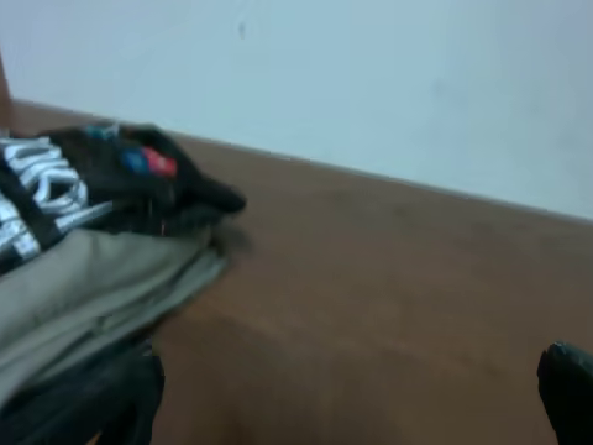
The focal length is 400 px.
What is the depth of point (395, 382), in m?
0.30
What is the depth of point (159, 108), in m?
0.61
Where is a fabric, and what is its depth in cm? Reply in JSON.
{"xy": [37, 320], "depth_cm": 21.1}
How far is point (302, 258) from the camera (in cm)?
40.7
